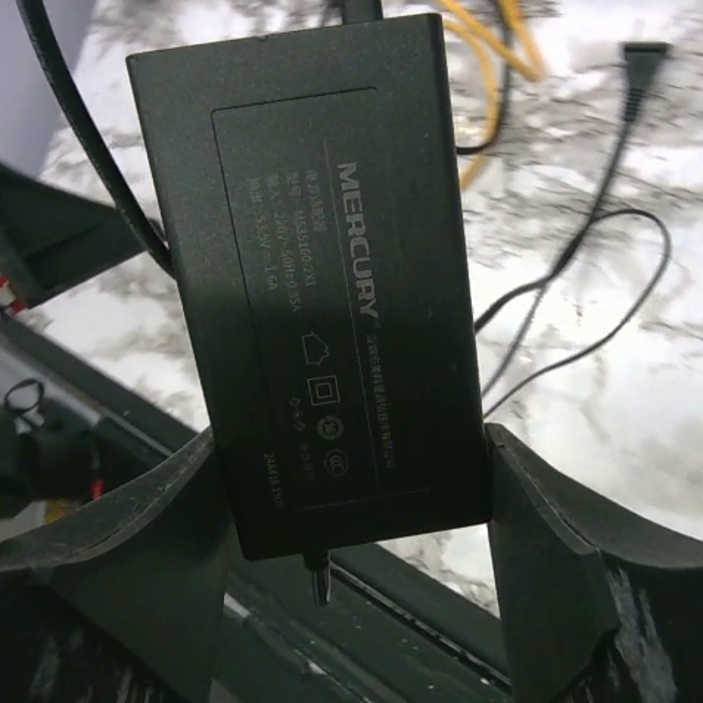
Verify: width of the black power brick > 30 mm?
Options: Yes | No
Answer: Yes
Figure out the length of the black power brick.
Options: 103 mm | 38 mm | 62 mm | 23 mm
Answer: 103 mm
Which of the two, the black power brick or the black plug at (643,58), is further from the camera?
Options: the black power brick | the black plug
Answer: the black plug
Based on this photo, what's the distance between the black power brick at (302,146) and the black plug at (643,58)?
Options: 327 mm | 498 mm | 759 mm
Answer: 327 mm
